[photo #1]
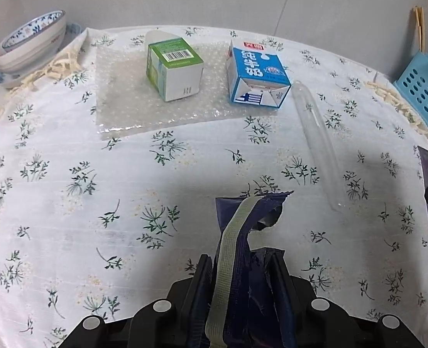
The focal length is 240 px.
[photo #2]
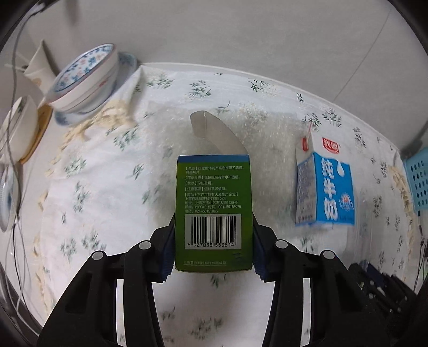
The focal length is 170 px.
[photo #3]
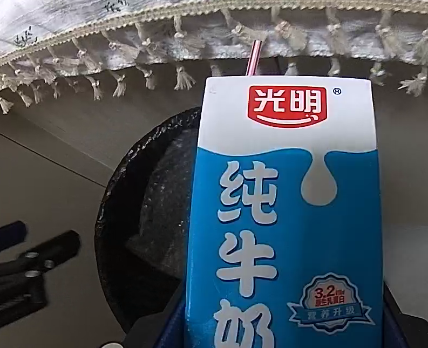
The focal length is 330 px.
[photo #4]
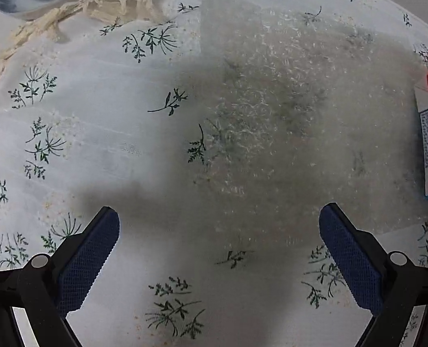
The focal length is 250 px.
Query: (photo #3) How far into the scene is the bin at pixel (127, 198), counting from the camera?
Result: 389 mm.
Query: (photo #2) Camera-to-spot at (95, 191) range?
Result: 183 mm.
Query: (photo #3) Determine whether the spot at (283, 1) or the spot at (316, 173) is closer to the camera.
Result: The spot at (316, 173).
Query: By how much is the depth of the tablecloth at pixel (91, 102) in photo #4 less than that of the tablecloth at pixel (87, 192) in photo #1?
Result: 65 mm.
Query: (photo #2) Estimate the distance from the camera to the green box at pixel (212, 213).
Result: 93 mm.
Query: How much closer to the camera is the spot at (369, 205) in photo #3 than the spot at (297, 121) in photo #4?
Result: 64 mm.
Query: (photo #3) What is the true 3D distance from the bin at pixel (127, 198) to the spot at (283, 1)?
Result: 293 mm.
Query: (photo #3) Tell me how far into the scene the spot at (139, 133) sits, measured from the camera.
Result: 486 mm.
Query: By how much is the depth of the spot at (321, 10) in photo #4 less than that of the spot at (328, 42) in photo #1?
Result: 234 mm.
